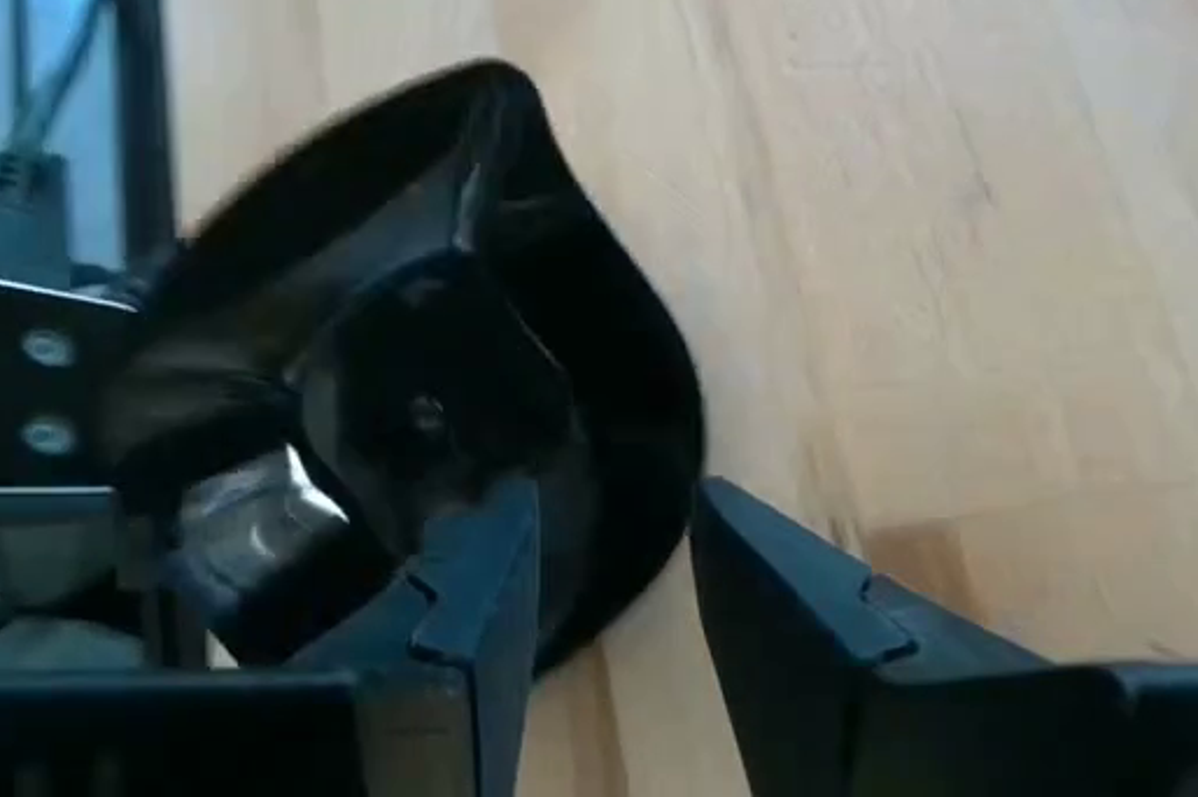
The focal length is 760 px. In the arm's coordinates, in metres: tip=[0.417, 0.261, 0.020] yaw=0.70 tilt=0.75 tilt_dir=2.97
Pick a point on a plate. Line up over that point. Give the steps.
Plate: pixel (560, 334)
Where the gripper would land: (646, 510)
Offset right in the image ≈ -0.007 m
Offset up in the image ≈ 0.026 m
Image right, in the arm's axes = (cos(yaw), sin(yaw)) = (cos(0.70), sin(0.70)) = (0.765, 0.644)
Image up, in the arm's axes = (-sin(yaw), cos(yaw)) = (-0.644, 0.765)
Move = offset right × image right + offset up × image up = -0.007 × (0.765, 0.644) + 0.026 × (-0.644, 0.765) = (-0.022, 0.015) m
New position = tip + move = (0.417, 0.261) + (-0.022, 0.015) = (0.395, 0.276) m
Length of the move = √((-0.022)² + 0.015²) = 0.027 m
Already lined up (within 0.02 m)? 0.027 ≥ 0.02, so no
